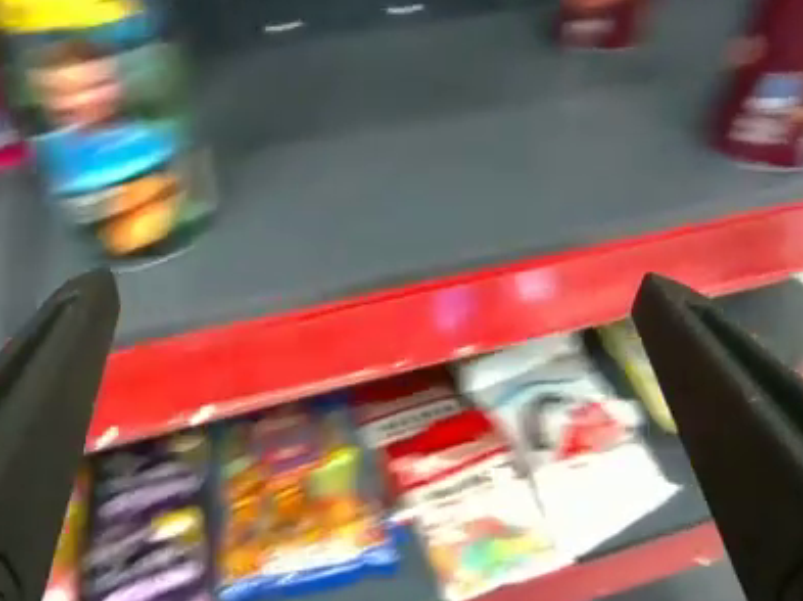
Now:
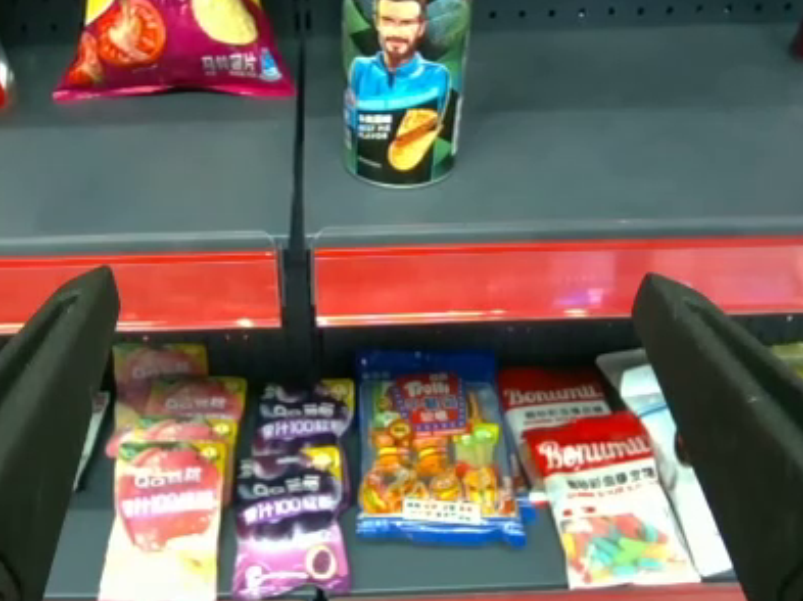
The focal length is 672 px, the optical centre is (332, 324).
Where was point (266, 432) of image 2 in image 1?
[109, 510]
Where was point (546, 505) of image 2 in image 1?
[410, 523]
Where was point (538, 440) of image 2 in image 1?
[395, 454]
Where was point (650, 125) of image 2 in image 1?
[422, 141]
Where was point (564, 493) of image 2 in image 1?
[430, 505]
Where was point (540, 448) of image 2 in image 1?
[398, 463]
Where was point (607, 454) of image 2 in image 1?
[466, 456]
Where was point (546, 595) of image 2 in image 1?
out of view
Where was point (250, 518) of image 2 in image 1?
out of view
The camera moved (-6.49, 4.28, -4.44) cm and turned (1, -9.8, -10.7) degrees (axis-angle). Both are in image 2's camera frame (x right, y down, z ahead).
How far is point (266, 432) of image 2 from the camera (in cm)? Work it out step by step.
In image 1: (109, 510)
Lens distortion: small
With the camera's turn undone = (109, 510) rotated by (-1, 9.8, 10.7) degrees = (200, 482)
Disparity in x = 200 - 266 = -66 px
Pixels from centre = 200 - 332 = -132 px
Depth = (focal length × move right - pixels from centre × move ahead) / disparity = (672 × (-6.49) - (-132) × (-4.44)) / (-66) = (-4361.28 - 586.08) / (-66) = -4947.36 / (-66) = 75.0 cm
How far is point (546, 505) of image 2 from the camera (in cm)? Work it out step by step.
In image 1: (410, 523)
Lens distortion: small
With the camera's turn undone = (410, 523) rotated by (-1, 9.8, 10.7) degrees = (489, 564)
Disparity in y = 564 - 505 = 59 px
Pixels from centre = 564 - 324 = 240 px
Depth = (focal length × move down - pixels from centre × move ahead) / disparity = (672 × 4.28 - 240 × (-4.44)) / 59 = (2876.16 - (-1065.6)) / 59 = 3941.76 / 59 = 66.8 cm
